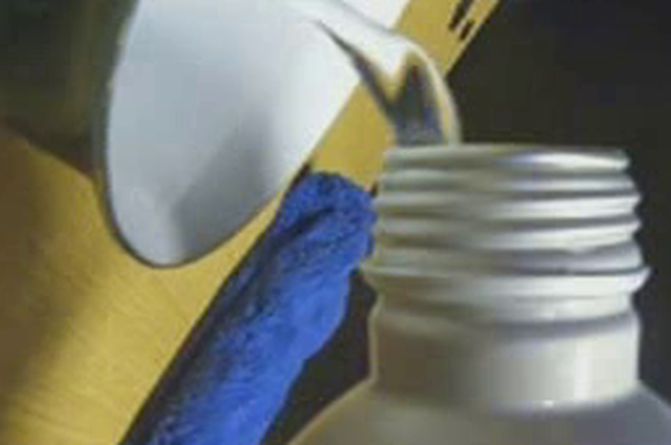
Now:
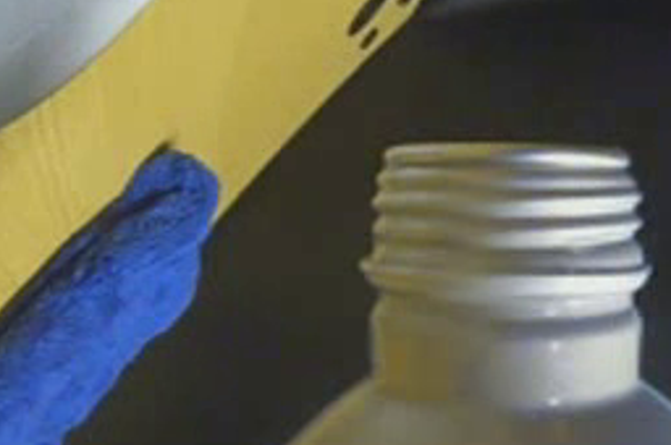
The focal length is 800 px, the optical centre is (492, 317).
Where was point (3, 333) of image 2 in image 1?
[179, 381]
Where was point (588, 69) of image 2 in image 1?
out of view
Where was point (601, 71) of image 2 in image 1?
out of view
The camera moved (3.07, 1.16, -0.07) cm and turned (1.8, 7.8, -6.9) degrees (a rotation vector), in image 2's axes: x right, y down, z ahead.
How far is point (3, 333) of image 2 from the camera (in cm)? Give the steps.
In image 1: (179, 381)
Lens distortion: too large to triangulate
Depth ≈ 25.7 cm
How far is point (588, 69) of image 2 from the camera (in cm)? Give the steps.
In image 1: out of view, so can't triangulate
Depth ≈ 60.5 cm
